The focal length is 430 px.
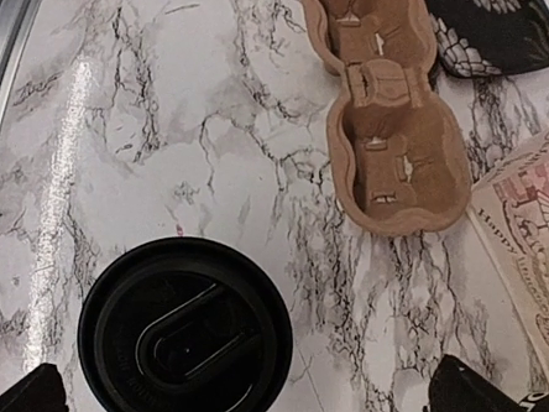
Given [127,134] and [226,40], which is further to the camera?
[226,40]

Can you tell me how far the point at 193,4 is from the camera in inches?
12.25

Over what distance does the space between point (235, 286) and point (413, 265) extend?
0.630ft

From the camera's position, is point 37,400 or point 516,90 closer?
point 37,400

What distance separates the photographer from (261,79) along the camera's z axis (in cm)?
31.0

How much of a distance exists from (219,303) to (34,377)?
0.084m

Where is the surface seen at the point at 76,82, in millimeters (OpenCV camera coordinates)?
(-146, -90, 282)

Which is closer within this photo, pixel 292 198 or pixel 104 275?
pixel 104 275

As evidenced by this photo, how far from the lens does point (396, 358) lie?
0.295 m

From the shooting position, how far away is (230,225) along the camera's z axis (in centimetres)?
28.7

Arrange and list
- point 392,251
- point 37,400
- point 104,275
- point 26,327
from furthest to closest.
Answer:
point 392,251
point 26,327
point 104,275
point 37,400

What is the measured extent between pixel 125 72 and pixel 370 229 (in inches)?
8.08

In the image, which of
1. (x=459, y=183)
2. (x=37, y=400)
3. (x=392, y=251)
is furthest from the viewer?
(x=392, y=251)

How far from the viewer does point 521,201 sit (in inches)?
10.30

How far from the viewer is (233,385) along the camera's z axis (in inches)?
6.17

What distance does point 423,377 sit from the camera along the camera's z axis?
0.971 ft

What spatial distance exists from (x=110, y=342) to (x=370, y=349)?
20.1 centimetres

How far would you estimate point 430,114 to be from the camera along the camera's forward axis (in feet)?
0.968

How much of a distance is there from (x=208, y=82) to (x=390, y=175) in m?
0.153

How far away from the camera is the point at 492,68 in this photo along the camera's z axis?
0.337 metres

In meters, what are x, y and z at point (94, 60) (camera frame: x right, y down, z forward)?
(-0.135, -0.109, 0.287)

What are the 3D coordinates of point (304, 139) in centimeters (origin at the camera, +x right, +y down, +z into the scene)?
(2.2, -4.9, 30.9)

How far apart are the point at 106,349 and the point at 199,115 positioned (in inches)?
7.52
